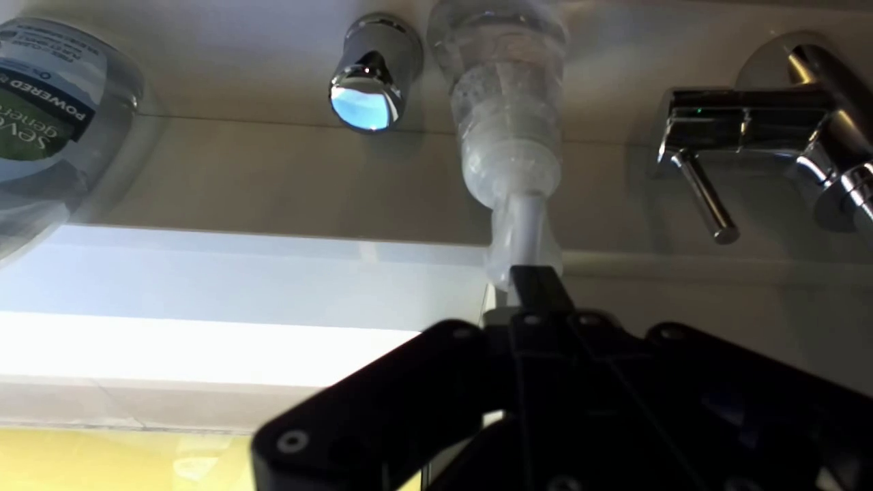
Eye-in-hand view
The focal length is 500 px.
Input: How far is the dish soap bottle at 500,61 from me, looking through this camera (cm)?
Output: 24.2 centimeters
